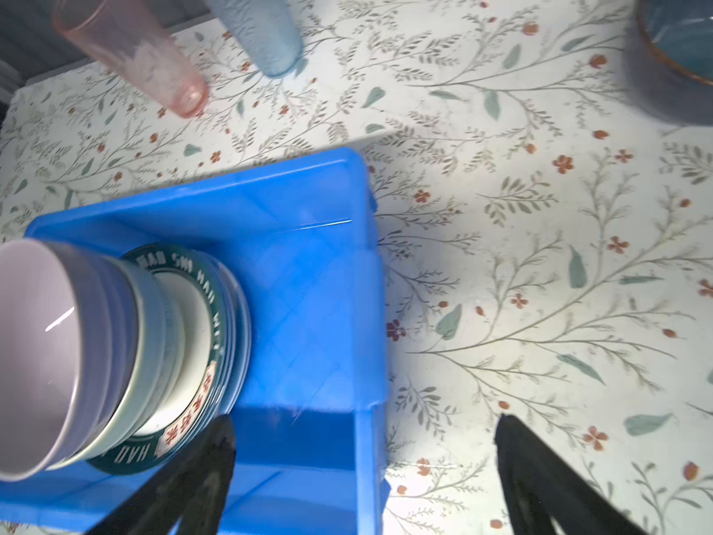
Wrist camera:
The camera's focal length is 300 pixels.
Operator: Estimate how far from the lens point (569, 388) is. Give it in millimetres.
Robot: 226 millimetres
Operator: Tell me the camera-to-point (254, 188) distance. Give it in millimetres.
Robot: 251 millimetres
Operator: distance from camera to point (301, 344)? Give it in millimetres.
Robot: 296 millimetres
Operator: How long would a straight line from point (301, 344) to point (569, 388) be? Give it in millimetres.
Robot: 229 millimetres
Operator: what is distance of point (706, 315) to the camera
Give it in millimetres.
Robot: 209 millimetres
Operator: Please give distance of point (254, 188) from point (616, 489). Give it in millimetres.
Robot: 339 millimetres
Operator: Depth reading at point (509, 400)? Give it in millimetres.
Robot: 237 millimetres
